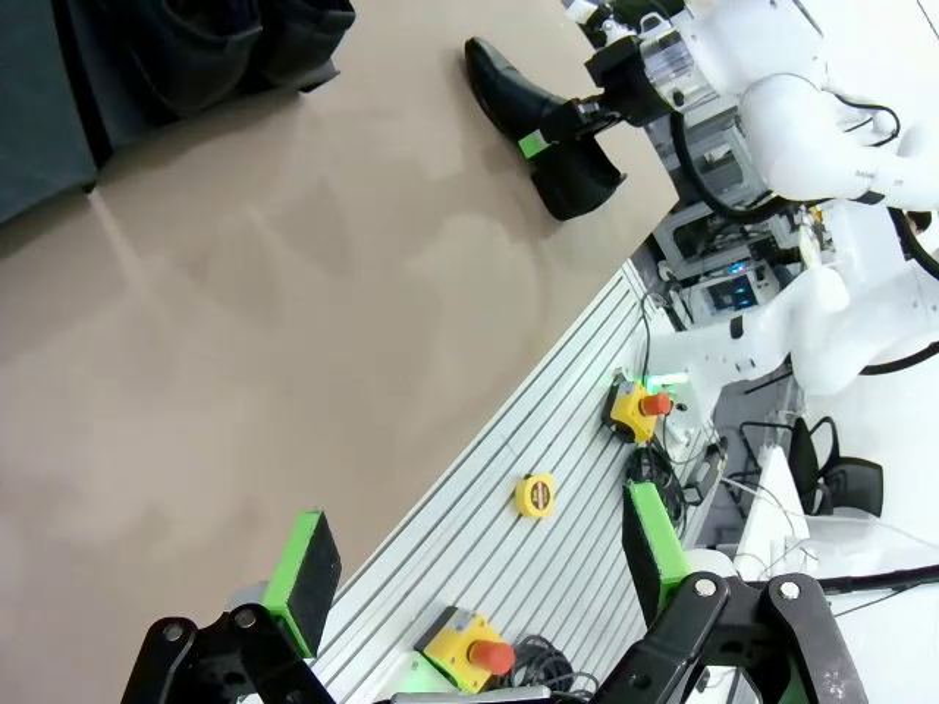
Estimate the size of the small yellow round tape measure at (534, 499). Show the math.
Actual size ≈ 6.0 cm
Edges: (534, 474), (534, 518)
Size in pixels = 518 - 474 = 44 px
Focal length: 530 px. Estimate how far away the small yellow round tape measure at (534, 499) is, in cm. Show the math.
Depth = focal length * actual size / size in pixels = 530 * 6.0 / 44 = 72.3 cm
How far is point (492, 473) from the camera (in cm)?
69.6
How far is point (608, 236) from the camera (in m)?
0.751
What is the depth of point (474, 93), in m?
0.621
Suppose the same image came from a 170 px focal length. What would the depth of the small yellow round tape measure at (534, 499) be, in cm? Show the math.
Depth = focal length * actual size / size in pixels = 170 * 6.0 / 44 = 23.2 cm
